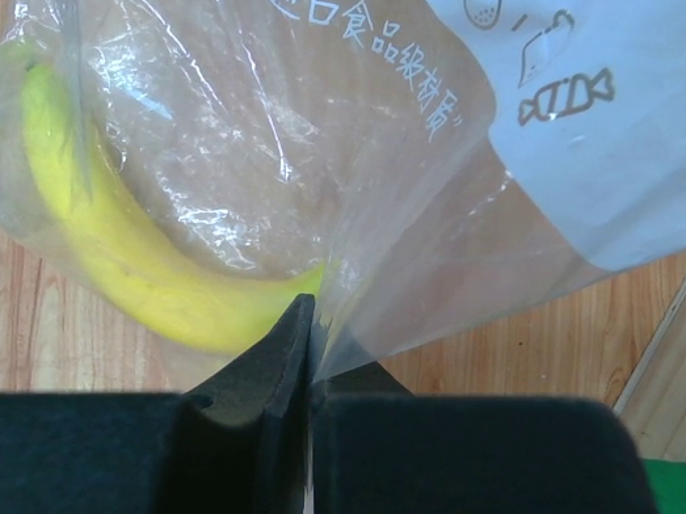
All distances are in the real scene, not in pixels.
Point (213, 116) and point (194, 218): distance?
4.9 centimeters
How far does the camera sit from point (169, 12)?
23.4 centimeters
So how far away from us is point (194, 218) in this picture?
23.5 centimeters
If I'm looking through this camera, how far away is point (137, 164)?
23.2 centimeters
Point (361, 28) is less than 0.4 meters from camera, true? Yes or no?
yes
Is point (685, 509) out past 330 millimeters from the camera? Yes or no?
no
